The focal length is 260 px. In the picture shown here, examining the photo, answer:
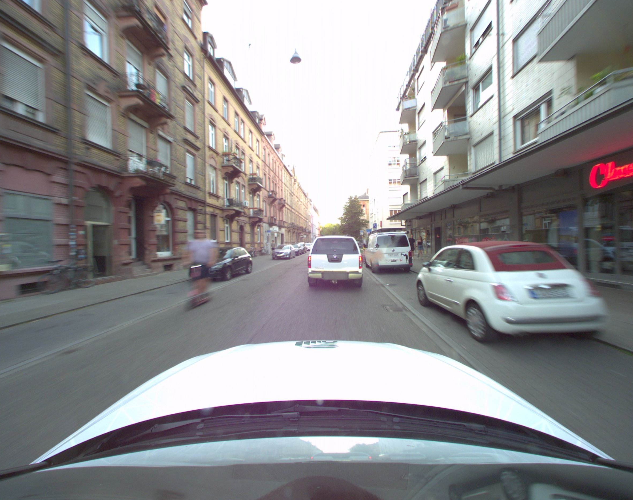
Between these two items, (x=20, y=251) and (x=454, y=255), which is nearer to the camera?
(x=454, y=255)

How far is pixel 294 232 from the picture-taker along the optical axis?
5640 cm

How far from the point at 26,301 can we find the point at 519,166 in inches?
579

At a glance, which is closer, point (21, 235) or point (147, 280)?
point (21, 235)

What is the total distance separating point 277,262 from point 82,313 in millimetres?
15643

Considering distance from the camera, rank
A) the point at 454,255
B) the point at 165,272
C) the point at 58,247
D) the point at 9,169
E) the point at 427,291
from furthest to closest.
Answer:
the point at 165,272
the point at 58,247
the point at 9,169
the point at 427,291
the point at 454,255

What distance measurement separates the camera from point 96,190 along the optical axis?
36.3 ft

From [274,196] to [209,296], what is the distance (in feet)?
96.4

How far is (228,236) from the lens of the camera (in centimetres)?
2292

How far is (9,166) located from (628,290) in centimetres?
1673

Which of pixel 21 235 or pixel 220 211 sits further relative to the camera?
pixel 220 211

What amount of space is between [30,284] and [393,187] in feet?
127

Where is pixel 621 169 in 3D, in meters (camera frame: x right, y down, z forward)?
(7.36, -1.94, 6.31)

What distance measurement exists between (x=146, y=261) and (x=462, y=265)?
44.7ft

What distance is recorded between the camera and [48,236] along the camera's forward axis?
830cm

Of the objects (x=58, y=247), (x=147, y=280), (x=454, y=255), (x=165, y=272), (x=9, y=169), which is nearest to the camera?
(x=454, y=255)

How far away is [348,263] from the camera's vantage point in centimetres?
794

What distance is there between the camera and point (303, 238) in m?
72.4

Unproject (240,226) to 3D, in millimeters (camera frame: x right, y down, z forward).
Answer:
(-7672, -2370, 25870)

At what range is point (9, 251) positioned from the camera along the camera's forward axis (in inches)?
276

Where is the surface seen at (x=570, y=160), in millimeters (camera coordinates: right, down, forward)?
(7103, -2470, 7293)

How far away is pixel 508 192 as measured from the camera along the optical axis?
418 inches

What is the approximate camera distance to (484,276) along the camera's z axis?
13.1 ft
